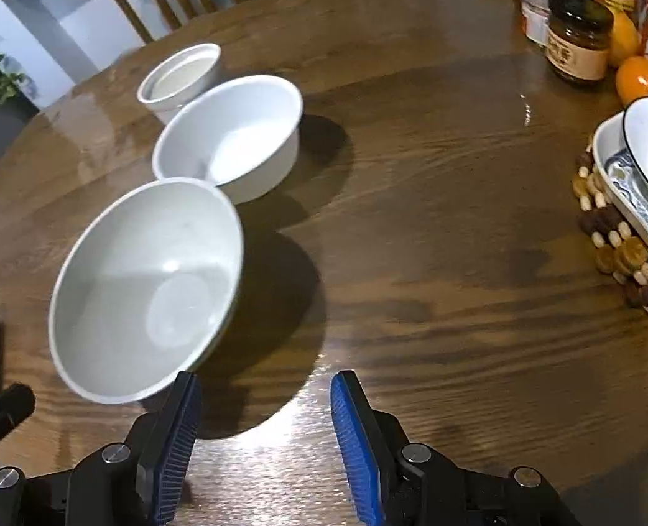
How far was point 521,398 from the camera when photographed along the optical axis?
6.63 inches

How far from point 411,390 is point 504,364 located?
5.1cm

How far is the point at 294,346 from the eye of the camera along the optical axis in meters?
0.21

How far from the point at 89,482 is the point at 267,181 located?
0.21 metres

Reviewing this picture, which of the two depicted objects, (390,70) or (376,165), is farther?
(390,70)

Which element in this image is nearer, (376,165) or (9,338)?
(376,165)

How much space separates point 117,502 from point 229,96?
29.3 centimetres

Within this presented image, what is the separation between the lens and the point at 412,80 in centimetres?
29.8

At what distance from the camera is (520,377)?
6.85 inches

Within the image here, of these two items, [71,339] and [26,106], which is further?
[26,106]

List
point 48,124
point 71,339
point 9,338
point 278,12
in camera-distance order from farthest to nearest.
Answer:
point 48,124 > point 278,12 > point 9,338 > point 71,339

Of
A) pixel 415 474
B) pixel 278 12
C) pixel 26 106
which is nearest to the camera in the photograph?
pixel 415 474

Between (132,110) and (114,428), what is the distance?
0.38 m

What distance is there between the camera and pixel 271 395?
20.2cm

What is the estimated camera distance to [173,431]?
0.268 ft

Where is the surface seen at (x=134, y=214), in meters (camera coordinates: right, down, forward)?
(-0.127, -0.034, 0.235)

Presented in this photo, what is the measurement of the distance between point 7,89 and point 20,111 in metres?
0.15

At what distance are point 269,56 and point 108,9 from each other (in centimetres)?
122.7

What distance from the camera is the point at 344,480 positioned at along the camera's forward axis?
0.560 ft

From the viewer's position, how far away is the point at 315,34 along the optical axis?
37.8 centimetres

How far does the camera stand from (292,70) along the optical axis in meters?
0.35

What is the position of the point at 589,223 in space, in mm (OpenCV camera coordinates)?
(165, -26, 194)

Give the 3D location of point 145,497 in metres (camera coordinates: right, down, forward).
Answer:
(-0.035, 0.048, 0.061)
